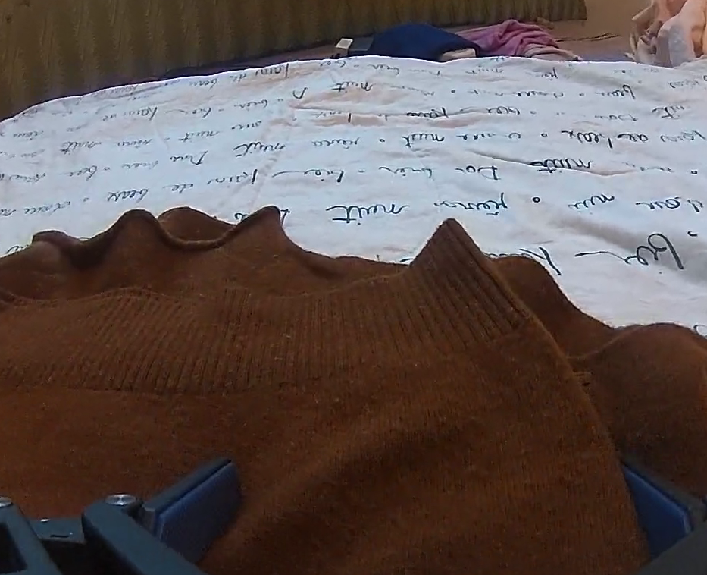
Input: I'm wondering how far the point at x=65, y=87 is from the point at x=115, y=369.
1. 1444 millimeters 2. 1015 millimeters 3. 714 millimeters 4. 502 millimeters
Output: 2
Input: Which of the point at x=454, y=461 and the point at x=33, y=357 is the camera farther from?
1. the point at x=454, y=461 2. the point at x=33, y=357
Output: 2
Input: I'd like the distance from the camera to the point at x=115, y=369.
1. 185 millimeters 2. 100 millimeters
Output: 1
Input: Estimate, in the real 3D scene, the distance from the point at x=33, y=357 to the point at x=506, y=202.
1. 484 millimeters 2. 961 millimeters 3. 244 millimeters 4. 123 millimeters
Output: 3
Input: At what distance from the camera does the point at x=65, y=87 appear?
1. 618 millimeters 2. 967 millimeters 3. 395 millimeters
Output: 2
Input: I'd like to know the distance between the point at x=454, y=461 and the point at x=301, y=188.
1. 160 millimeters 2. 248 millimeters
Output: 2
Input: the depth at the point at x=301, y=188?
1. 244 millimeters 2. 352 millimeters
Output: 2
